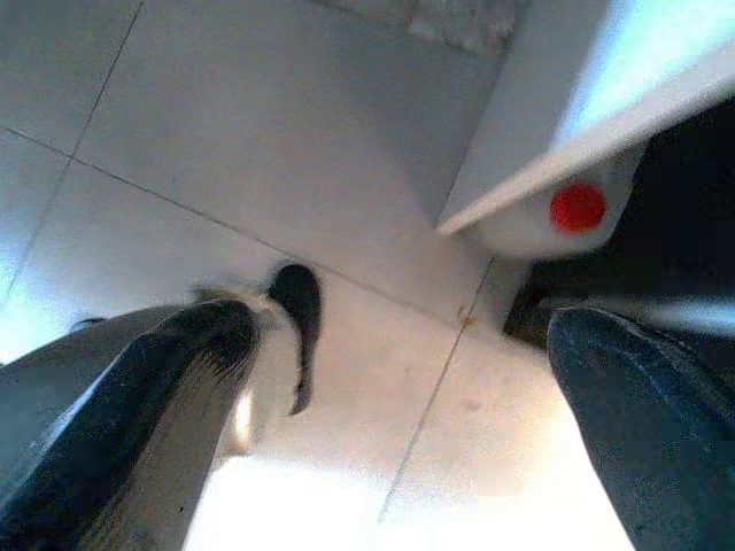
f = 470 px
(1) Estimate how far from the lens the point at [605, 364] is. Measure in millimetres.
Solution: 82 millimetres
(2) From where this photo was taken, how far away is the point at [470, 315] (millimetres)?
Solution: 636 millimetres
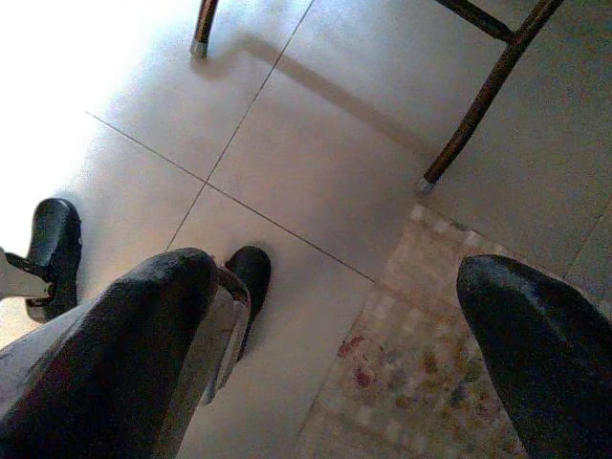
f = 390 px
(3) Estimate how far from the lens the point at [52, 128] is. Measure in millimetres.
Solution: 609 millimetres
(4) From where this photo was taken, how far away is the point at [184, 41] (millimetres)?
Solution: 602 millimetres
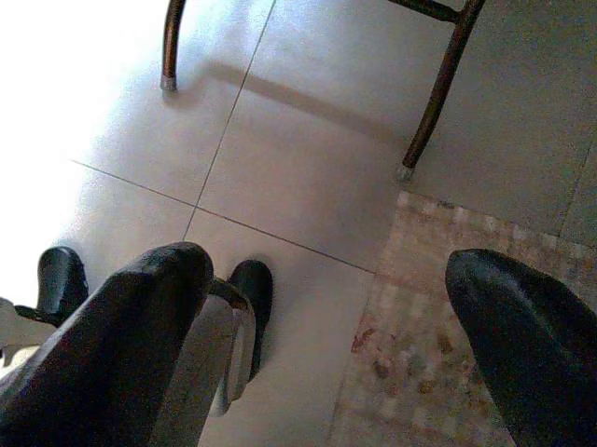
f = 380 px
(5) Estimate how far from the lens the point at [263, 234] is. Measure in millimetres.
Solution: 619 millimetres
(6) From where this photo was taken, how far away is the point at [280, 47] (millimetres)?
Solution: 621 millimetres
